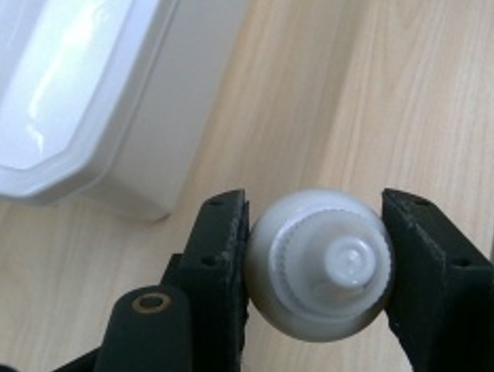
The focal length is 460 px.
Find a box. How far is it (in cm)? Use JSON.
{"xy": [26, 58], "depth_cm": 27.0}
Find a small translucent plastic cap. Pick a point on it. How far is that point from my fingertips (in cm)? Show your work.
Where the fingertips would meet: pixel (313, 227), depth ~ 11.4 cm
Small translucent plastic cap: pixel (319, 254), depth ~ 8.3 cm
Ahead = object depth - fingertip depth = 8.3 - 11.4 = -3.1 cm
Right of the fingertips ~ -0.1 cm
Down from the fingertips ~ 0.3 cm
Total distance = sqrt(ahead**2 + right**2 + down**2) = sqrt((-3.1)**2 + (-0.1)**2 + 0.3**2) = 3.1 cm
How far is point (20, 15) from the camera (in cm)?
27.5
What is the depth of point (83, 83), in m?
0.27
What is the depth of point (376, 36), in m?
0.27
